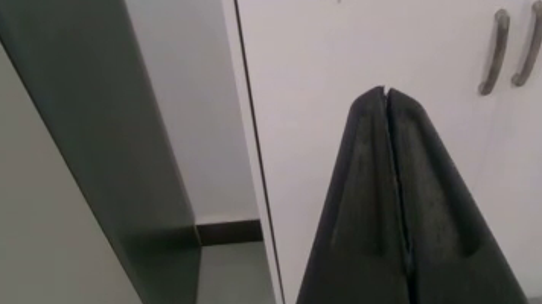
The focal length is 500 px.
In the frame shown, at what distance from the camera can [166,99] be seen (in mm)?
860

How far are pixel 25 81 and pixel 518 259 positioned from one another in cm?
68.5

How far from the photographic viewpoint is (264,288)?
1.06m

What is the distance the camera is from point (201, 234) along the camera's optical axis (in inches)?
44.40

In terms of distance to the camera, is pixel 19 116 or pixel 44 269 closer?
pixel 19 116

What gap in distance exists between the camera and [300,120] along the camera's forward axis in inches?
19.77

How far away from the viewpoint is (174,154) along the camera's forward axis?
3.126ft

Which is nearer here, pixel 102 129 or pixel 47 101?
pixel 47 101

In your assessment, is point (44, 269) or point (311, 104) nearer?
point (311, 104)

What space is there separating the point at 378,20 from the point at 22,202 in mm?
434

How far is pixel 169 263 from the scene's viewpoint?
88.4cm

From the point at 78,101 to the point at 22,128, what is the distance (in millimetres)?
74

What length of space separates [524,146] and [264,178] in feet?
0.99

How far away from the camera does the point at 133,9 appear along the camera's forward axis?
2.440 ft

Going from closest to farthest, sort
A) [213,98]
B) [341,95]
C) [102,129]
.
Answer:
[341,95], [102,129], [213,98]

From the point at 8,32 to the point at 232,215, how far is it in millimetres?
697

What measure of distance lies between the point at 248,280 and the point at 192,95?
0.44 m

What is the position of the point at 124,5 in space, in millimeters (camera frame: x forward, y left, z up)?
(732, 205, 208)

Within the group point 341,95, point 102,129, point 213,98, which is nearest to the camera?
point 341,95

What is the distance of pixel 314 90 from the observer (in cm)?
47.5

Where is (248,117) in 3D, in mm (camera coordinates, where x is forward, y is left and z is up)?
(490, 21, 33)

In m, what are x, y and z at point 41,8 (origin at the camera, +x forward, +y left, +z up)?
(0.500, 0.214, 0.136)

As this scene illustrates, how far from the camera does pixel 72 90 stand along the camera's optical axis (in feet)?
1.82
